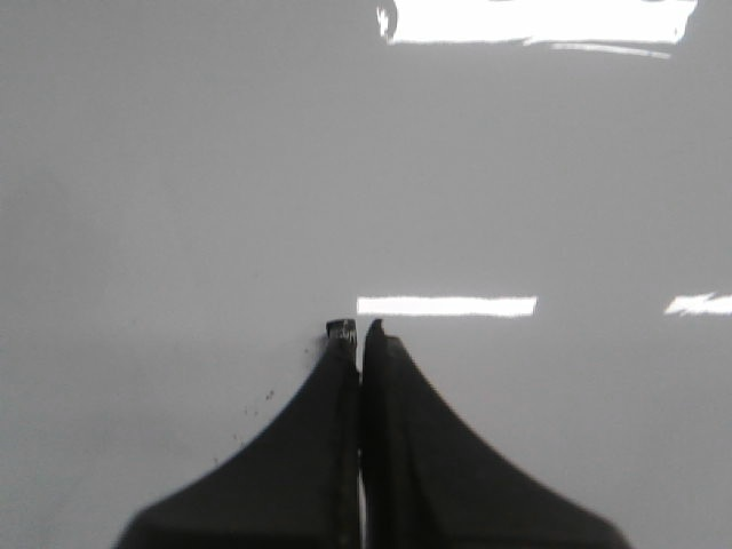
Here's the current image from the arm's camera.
what depth is the spot at pixel <180, 408> at
In cm, please. -> 40.7 centimetres
Kindly provide the distance between the spot at pixel <325, 74> and the spot at pixel <453, 82>. In cm, please. -> 10.4 centimetres
Let me know the depth of the spot at pixel <297, 53>. In cm, please. -> 44.9 centimetres
Let me know the depth of the spot at pixel <15, 470>. In cm, please. -> 39.1 centimetres
What's the camera's distance to the spot at pixel <325, 74>? In cm, please. -> 44.8 centimetres
